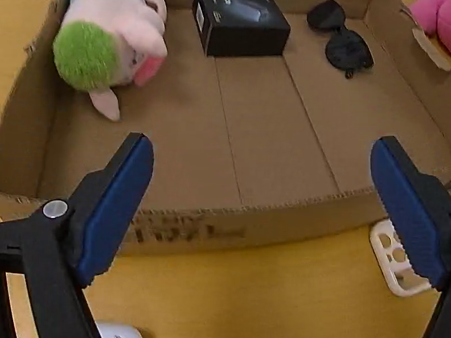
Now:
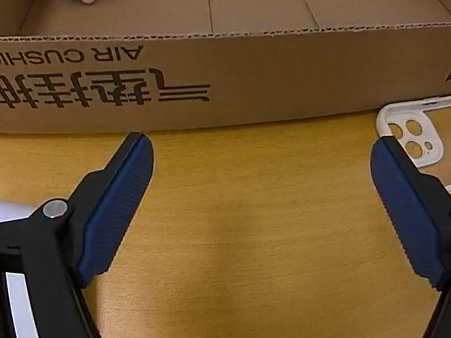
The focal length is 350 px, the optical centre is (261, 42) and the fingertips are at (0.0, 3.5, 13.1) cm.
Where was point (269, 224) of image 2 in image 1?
[277, 322]
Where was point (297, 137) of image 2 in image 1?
[301, 252]
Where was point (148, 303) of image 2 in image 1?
out of view
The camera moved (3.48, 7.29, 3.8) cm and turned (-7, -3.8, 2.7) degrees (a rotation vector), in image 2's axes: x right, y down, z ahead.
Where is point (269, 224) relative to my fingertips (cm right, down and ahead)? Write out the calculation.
Same point in image 1: (277, 322)
Lens distortion: too large to triangulate
Estimated depth: about 17.4 cm
Right of the camera: about 0.4 cm
Down from the camera: about 10.0 cm
Offset = (right, down, depth) - fingertips = (0.4, 10.0, 17.4) - (0.0, 3.5, 13.1) = (0.4, 6.5, 4.3) cm
Between the fingers? no
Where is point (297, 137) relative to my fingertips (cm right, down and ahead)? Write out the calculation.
Same point in image 1: (301, 252)
Lens distortion: too large to triangulate
Estimated depth: about 21.9 cm
Right of the camera: about 2.3 cm
Down from the camera: about 6.1 cm
Offset = (right, down, depth) - fingertips = (2.3, 6.1, 21.9) - (0.0, 3.5, 13.1) = (2.3, 2.6, 8.8) cm
Between the fingers? no
